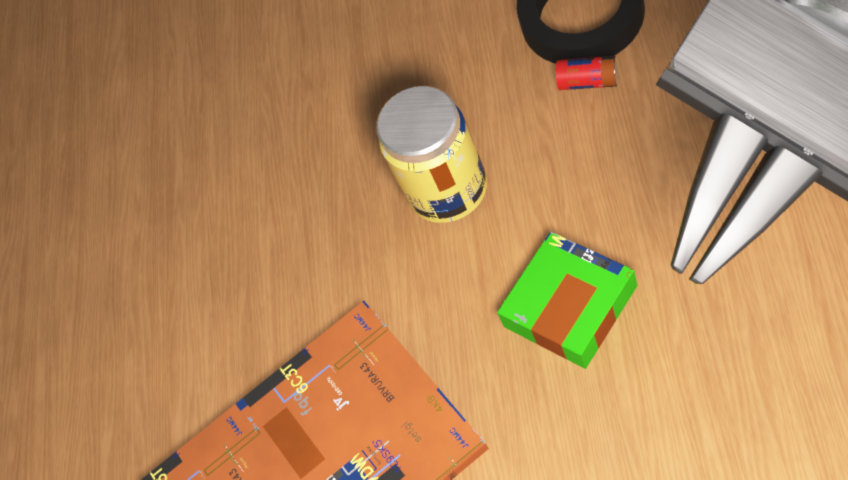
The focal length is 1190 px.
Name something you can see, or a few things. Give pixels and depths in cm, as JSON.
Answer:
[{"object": "box", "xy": [568, 299], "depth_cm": 90.5}, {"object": "jar", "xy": [431, 154], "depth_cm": 91.0}]

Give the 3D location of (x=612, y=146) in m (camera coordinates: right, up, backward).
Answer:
(0.157, 0.078, -0.993)

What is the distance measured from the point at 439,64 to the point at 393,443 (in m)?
0.363

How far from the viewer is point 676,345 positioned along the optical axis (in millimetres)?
897

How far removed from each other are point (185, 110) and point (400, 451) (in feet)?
1.383

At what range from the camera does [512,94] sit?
1.044 meters

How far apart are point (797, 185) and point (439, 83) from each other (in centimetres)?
51.7

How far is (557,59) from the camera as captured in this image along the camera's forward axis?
104.1 centimetres

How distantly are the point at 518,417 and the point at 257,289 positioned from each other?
0.259 m

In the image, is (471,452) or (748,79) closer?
(748,79)

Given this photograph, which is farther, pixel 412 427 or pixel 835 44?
pixel 412 427

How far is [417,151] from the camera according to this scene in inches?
35.68

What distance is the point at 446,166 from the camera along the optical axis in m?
0.925

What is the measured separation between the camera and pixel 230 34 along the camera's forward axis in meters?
1.163

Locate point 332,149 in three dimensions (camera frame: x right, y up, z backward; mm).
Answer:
(-82, 81, -1065)

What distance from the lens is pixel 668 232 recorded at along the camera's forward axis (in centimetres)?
94.3

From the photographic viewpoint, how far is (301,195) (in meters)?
1.049

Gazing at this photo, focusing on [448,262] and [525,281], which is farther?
[448,262]
